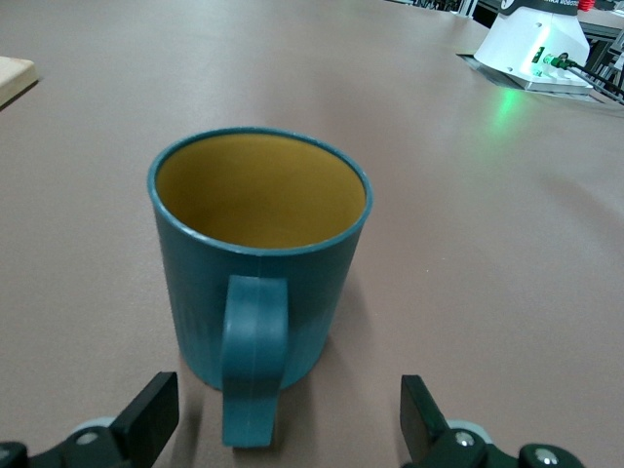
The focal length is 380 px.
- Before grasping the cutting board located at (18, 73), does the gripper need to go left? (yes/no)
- yes
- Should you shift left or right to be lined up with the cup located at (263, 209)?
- left
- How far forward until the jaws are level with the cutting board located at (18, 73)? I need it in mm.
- 203 millimeters
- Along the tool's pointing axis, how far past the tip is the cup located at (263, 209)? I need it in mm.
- 23 millimeters
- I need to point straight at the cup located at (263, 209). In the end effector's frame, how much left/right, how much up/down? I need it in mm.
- left by 14 millimeters, up by 74 millimeters
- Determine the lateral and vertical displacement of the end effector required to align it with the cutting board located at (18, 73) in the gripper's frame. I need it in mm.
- left by 267 millimeters, up by 199 millimeters
